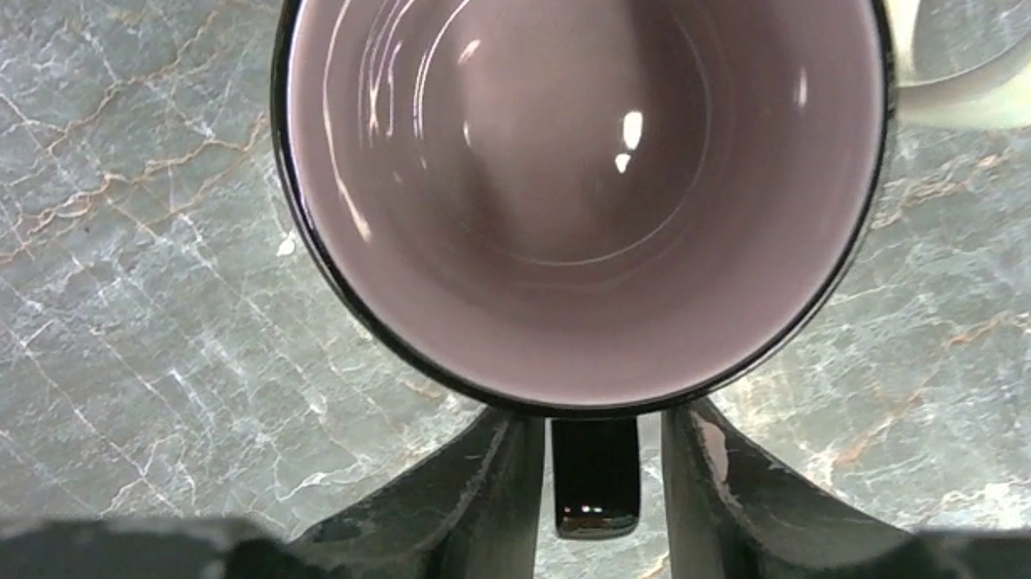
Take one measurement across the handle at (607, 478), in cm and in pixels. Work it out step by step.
Actual size ~ 1.5 cm
Opposite edges: (554, 480), (640, 478)
Size in the image = sqrt((640 - 554)**2 + (480 - 478)**2) = 86 px
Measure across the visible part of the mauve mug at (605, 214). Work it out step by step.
Actual size ~ 8.1 cm
Opposite edges: (293, 214), (867, 214)
Size in the image = 867 - 293 = 574 px
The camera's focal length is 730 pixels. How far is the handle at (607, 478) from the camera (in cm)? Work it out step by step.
Depth = focal length * actual size / size in the image = 730 * 1.5 / 86 = 12.7 cm
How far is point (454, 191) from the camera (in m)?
0.14
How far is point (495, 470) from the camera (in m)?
0.10
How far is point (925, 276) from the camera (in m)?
0.21
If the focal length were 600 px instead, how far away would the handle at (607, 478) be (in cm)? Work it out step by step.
Depth = focal length * actual size / size in the image = 600 * 1.5 / 86 = 10.5 cm
